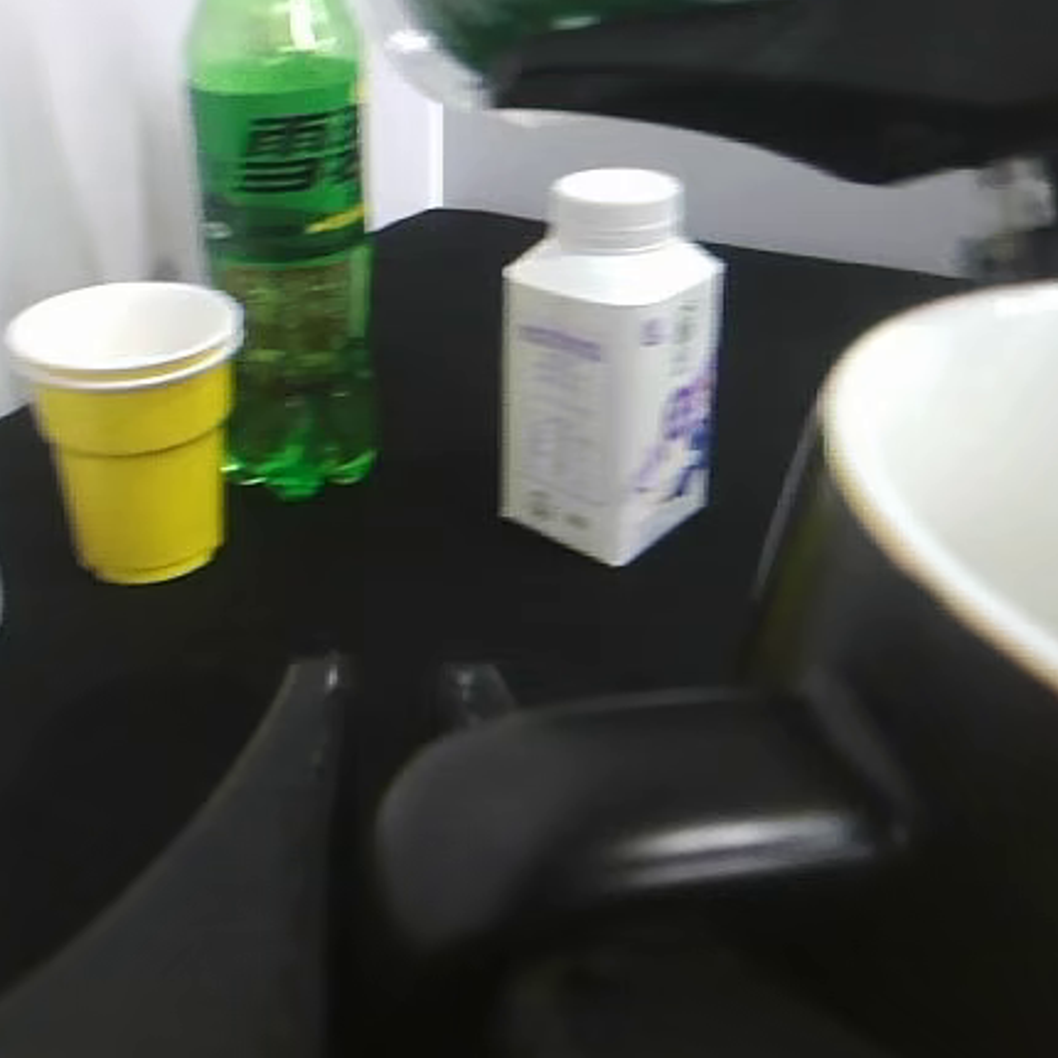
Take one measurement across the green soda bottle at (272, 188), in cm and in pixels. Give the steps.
Real size ≈ 5.6 cm
Edges: (200, 193), (362, 182)
Apparent size = √((362 - 200)² + (193 - 182)²) = 162 px
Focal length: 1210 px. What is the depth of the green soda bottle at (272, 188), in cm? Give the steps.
Distance from the camera = focal length × real size / apparent size = 1210 × 5.6 / 162 = 41.8 cm
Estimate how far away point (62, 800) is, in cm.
31.4
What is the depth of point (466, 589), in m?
0.395
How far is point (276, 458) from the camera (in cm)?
45.2
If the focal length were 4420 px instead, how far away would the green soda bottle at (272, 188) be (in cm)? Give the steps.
Distance from the camera = focal length × real size / apparent size = 4420 × 5.6 / 162 = 152.8 cm
